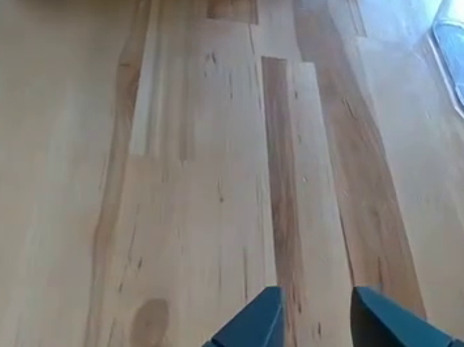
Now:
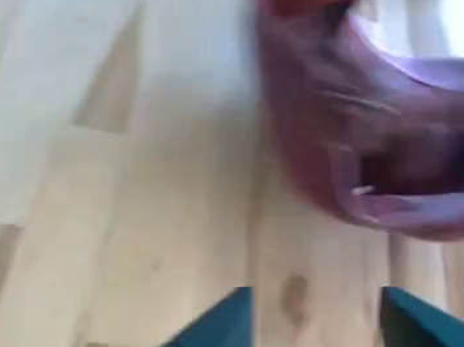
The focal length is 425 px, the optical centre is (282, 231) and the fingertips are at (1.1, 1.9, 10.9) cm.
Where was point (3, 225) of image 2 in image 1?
out of view
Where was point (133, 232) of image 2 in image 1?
out of view
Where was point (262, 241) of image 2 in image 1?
[112, 266]
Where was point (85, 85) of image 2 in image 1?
out of view
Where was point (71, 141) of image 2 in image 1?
out of view
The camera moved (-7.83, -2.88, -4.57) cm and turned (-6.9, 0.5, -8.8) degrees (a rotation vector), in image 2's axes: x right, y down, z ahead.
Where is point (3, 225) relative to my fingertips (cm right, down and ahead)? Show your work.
Match in image 1: out of view, so can't triangulate
Depth by eye ≈ 22.3 cm
Right of the camera ≈ -14.8 cm
Down from the camera ≈ -0.4 cm
From the fingertips = (right, down, depth) − fingertips = (-14.8, -0.4, 22.3) − (1.1, 1.9, 10.9) = (-15.9, -2.3, 11.4) cm
Between the fingers? no
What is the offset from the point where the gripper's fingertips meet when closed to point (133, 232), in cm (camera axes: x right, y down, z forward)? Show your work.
Match in image 1: out of view, so can't triangulate
Depth by eye ≈ 24.2 cm
Right of the camera = (x − centre x) × depth ÷ focal length = (133 − 282) × 24.2 ÷ 425 = -8.5 cm
Down from the camera = (y − centre y) × depth ÷ focal length = (232 − 231) × 24.2 ÷ 425 = 0.1 cm
From the fingertips = (right, down, depth) − fingertips = (-8.5, 0.1, 24.2) − (1.1, 1.9, 10.9) = (-9.6, -1.8, 13.3) cm
Between the fingers? no
